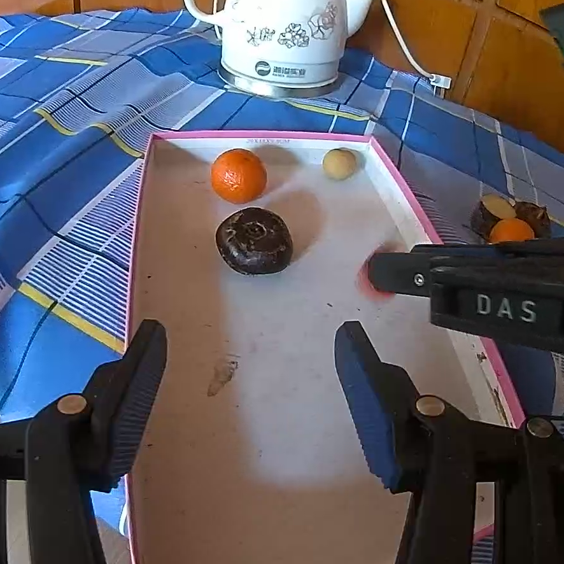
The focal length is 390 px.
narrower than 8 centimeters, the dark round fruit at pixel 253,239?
Yep
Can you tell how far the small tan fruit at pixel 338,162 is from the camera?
About 30.3 centimeters
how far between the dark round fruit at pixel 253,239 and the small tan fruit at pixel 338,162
About 11.8 centimeters
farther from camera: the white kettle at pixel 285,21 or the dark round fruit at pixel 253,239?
The white kettle
